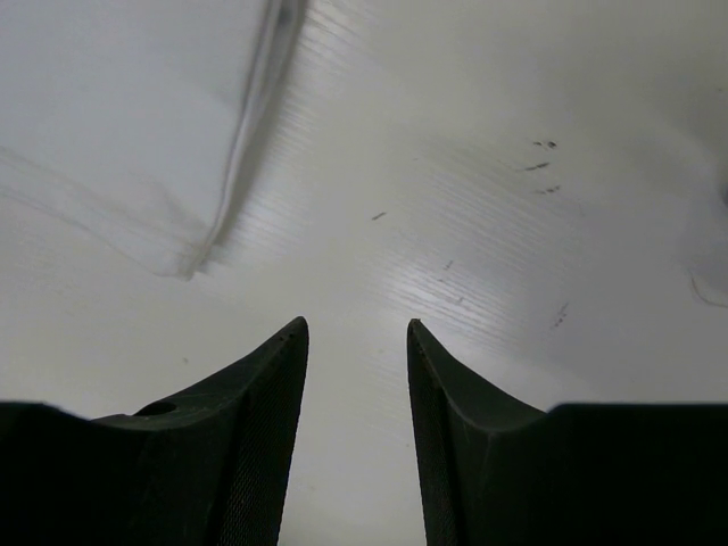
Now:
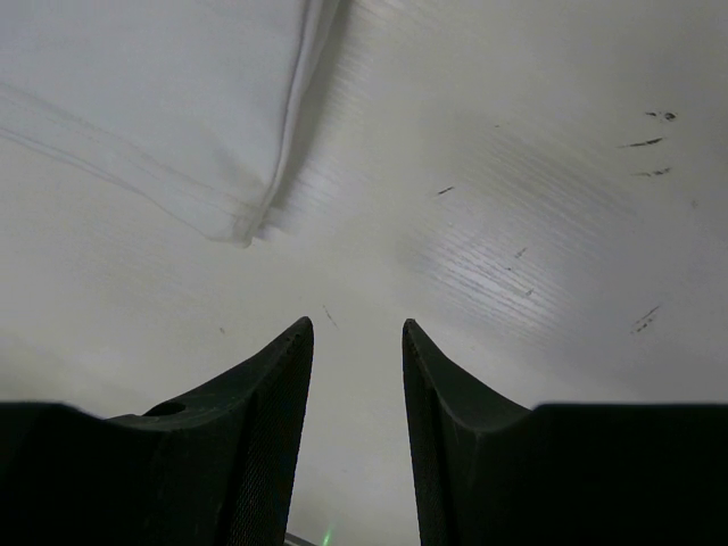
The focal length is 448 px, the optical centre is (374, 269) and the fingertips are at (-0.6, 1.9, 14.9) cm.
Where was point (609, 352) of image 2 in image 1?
[534, 347]
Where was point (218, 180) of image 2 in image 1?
[164, 223]
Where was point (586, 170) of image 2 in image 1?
[493, 191]
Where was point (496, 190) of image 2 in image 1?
[422, 213]
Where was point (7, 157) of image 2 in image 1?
out of view
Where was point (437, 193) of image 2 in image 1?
[371, 219]
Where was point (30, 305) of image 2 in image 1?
out of view
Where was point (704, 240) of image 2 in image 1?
[595, 244]
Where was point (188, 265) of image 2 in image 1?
[135, 301]
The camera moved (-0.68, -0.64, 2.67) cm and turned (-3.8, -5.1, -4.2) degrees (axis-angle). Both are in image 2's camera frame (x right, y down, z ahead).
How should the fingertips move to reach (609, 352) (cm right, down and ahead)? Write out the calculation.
In image 1: (534, 347)
Lens distortion: small
Without the rotation = (534, 347) rotated by (3.8, 5.1, 4.2) degrees = (573, 332)
Parallax in x = 573 - 609 = -36 px
Pixels from centre = 573 - 374 = 199 px
Depth = (focal length · move right - pixels from centre · move ahead) / parallax = (448 · (-0.68) - 199 · 2.67) / (-36) = (-304.64 - 531.33) / (-36) = -835.97 / (-36) = 23.2 cm
Right of the camera = (x - centre x) · depth / focal length = (609 - 374) · 23.2 / 448 = 12.2 cm
Down from the camera = (y - centre y) · depth / focal length = (352 - 269) · 23.2 / 448 = 4.3 cm
From the fingertips = (right, down, depth) - fingertips = (12.2, 4.3, 23.2) - (-0.6, 1.9, 14.9) = (12.8, 2.4, 8.3) cm
Between the fingers? no
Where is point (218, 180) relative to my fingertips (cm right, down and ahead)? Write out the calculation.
In image 1: (164, 223)
Lens distortion: small
Without the rotation = (164, 223) rotated by (3.8, 5.1, 4.2) degrees = (214, 181)
Parallax in x = 214 - 218 = -4 px, too small to triangulate
Depth ≈ 21.6 cm
Right of the camera = (x - centre x) · depth / focal length = (218 - 374) · 21.6 / 448 = -7.5 cm
Down from the camera = (y - centre y) · depth / focal length = (180 - 269) · 21.6 / 448 = -4.3 cm
From the fingertips = (right, down, depth) - fingertips = (-7.5, -4.3, 21.6) - (-0.6, 1.9, 14.9) = (-6.9, -6.2, 6.7) cm
Between the fingers? no
